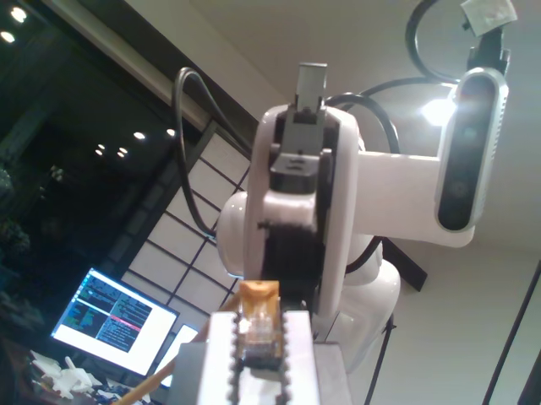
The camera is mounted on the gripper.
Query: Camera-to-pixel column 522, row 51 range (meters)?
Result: 2.35 m
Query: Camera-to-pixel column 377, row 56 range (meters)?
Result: 2.78 m
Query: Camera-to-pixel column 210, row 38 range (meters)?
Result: 3.30 m
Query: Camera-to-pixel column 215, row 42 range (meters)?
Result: 3.32 m
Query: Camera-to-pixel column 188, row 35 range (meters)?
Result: 3.21 m
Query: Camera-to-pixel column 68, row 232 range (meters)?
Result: 3.15 m
